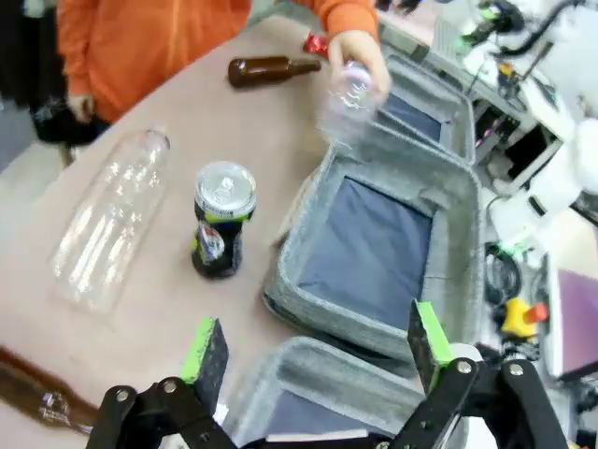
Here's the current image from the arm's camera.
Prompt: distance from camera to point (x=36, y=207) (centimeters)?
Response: The distance between the camera and point (x=36, y=207) comes out to 34.0 cm.

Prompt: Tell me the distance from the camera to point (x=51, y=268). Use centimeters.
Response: From the viewpoint of this photo, point (x=51, y=268) is 31.3 cm away.

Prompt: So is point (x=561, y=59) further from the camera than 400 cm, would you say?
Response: no

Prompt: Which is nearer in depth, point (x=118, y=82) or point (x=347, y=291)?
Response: Looking at point (x=118, y=82) and point (x=347, y=291), what sits nearer the lens is point (x=347, y=291).

